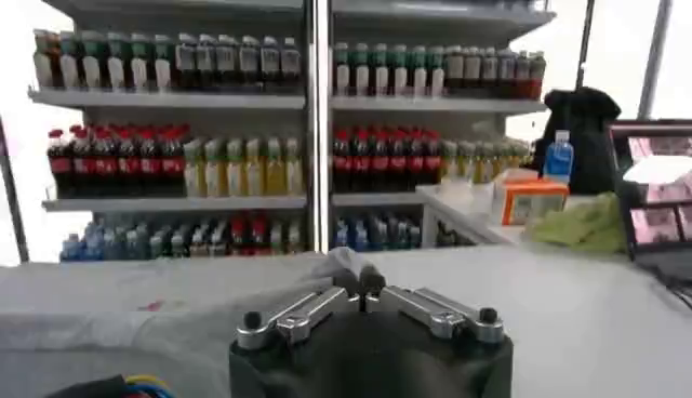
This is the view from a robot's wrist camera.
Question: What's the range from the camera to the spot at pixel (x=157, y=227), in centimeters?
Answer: That's 141.8 cm.

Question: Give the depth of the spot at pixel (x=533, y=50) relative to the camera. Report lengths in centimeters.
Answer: It's roughly 191.1 cm from the lens.

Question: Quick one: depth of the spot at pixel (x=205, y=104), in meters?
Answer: 1.237 m or so.

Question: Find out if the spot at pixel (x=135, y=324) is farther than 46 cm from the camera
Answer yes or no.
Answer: No

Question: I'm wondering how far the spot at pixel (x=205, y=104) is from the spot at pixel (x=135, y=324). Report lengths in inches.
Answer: 40.6 in or so.

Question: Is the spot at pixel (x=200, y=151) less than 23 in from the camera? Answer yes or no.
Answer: No

